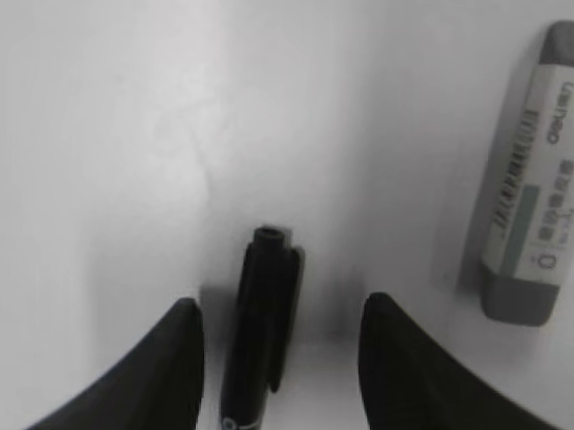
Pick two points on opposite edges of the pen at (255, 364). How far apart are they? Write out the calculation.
Real size ≈ 1.4 cm
Edge pixels: (227, 360), (282, 369)
Apparent size = √((282 − 227)² + (369 − 360)²) = 56 px
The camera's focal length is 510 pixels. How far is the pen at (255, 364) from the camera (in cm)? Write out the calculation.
Distance from the camera = focal length × real size ÷ apparent size = 510 × 1.4 ÷ 56 = 12.8 cm
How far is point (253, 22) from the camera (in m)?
0.107
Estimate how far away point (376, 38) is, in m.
0.107
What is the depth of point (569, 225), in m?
0.107
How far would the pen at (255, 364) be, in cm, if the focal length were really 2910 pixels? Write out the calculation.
Distance from the camera = focal length × real size ÷ apparent size = 2910 × 1.4 ÷ 56 = 72.7 cm
